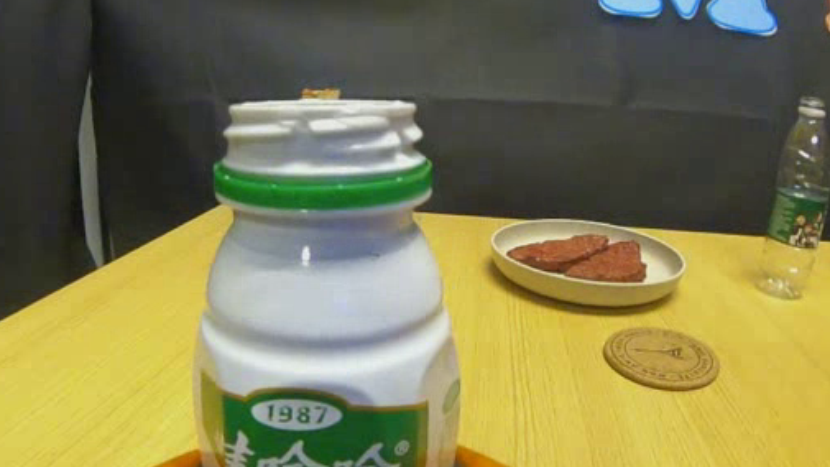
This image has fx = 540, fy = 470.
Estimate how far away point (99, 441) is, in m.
0.236
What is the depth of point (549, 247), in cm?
50.5
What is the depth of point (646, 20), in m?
0.631
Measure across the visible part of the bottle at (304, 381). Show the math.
Physical size: about 5.0 cm
Opposite edges: (197, 387), (460, 373)
Size in the image = sqrt((460 - 197)^2 + (387 - 373)^2) = 263 px
